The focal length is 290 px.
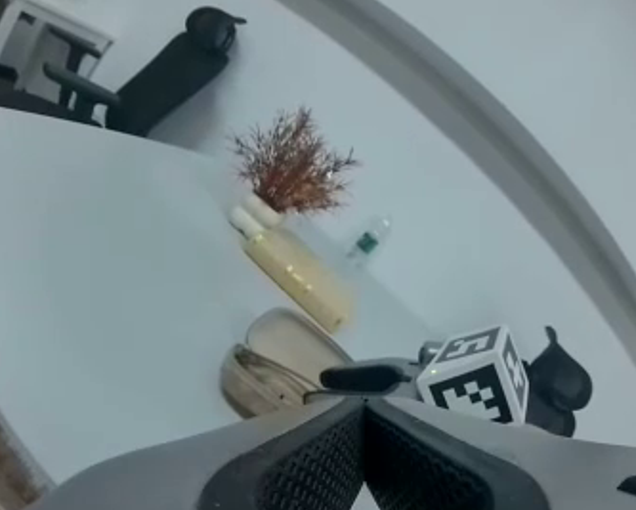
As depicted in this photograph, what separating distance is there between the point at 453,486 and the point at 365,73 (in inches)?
44.99

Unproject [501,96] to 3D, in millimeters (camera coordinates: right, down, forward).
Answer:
(553, -499, 721)

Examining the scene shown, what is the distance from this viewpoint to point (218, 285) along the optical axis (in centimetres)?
39.5

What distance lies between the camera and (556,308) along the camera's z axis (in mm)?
905

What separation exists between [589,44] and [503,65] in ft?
1.227

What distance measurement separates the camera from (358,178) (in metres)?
1.007

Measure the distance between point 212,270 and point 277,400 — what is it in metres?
0.237

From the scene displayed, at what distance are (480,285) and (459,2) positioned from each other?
3.273 ft

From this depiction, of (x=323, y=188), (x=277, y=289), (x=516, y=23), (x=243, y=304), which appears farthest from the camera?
(x=516, y=23)

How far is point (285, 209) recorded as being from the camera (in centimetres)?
57.8

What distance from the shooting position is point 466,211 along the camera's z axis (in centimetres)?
93.7

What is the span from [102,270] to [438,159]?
988 millimetres

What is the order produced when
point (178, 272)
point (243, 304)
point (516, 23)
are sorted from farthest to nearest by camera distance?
point (516, 23)
point (243, 304)
point (178, 272)

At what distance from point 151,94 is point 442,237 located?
1.192 m

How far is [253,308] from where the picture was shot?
1.350 ft

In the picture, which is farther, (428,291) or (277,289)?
(428,291)

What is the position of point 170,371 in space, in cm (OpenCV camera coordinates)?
(-13.5, 10.4, 24.1)

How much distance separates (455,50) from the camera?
2.392 ft

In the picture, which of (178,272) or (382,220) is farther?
(382,220)

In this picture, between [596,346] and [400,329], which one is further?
[596,346]

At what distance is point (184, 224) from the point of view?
1.489 feet

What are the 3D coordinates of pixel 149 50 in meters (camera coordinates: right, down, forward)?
(-0.798, -0.935, 1.103)

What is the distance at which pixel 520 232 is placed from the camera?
0.901m
